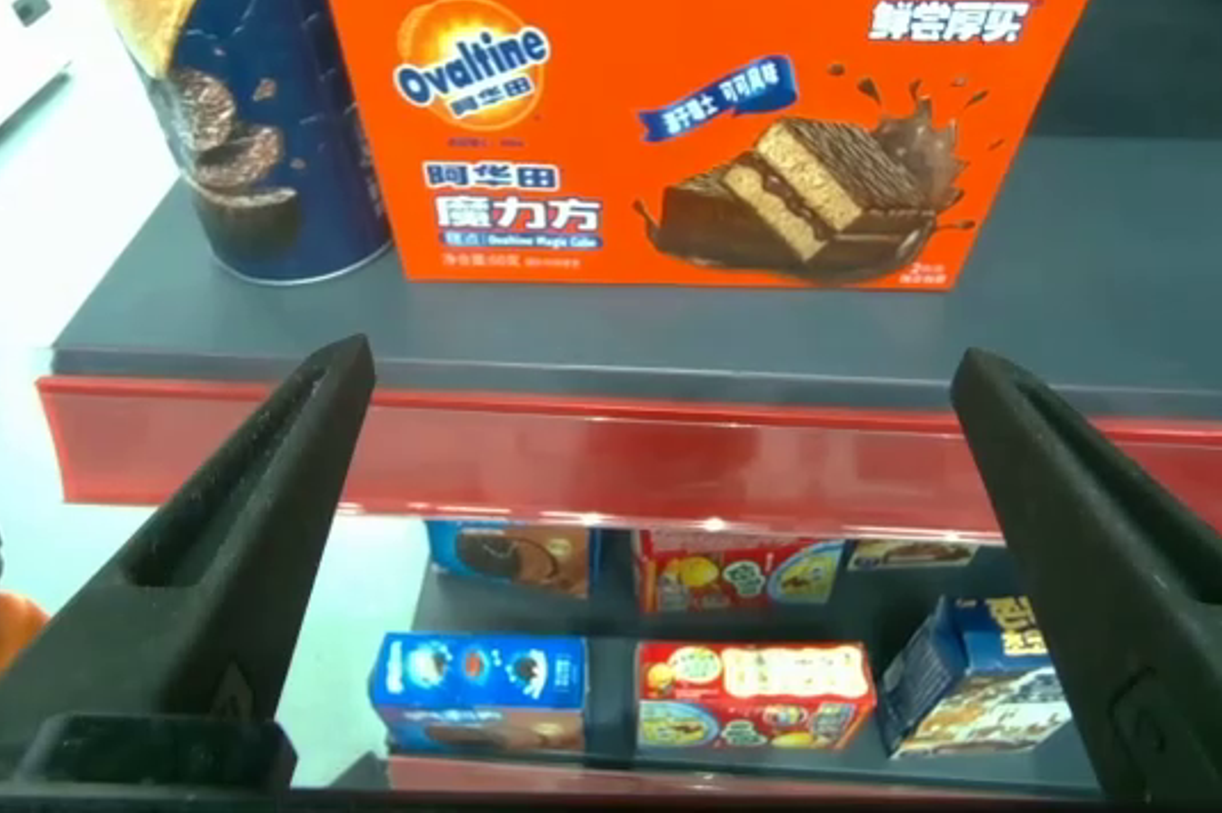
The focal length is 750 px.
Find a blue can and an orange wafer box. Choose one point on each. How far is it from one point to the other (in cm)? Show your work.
Blue can: at (234, 49), depth ≈ 19.1 cm
Orange wafer box: at (661, 138), depth ≈ 20.5 cm
Offset in the image plane ≈ 11.1 cm
Depth offset = 20.5 - 19.1 = 1.4 cm
Total distance = √(offset in the image plane² + depth offset²) = √(11.1² + 1.4²) = 11.2 cm
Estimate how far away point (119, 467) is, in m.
0.233
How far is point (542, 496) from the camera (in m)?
0.231
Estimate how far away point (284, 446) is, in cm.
10.0
